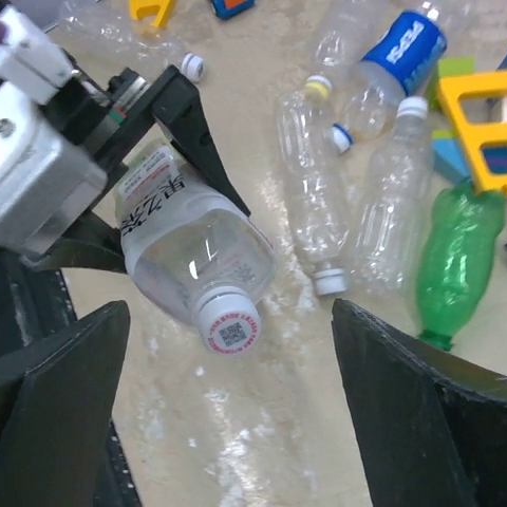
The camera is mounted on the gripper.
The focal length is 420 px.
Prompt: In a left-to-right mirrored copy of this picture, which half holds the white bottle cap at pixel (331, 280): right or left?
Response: Left

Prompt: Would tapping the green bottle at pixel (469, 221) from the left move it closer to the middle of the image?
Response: No

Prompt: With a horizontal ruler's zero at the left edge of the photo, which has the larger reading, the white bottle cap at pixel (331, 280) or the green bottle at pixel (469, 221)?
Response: The green bottle

